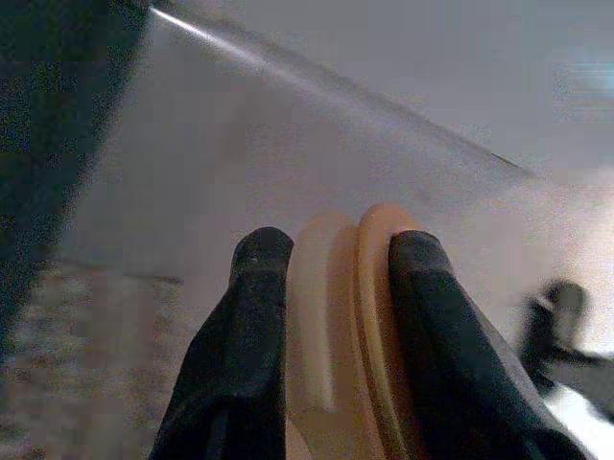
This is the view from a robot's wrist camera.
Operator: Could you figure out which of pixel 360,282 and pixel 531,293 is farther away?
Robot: Pixel 531,293.
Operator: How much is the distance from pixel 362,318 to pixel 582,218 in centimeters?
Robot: 67.9 centimeters.
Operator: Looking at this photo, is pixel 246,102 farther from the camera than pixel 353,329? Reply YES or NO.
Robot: YES.
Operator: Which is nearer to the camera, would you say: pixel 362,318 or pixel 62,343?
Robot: Pixel 362,318.
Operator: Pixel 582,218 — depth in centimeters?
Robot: 60.8 centimeters.
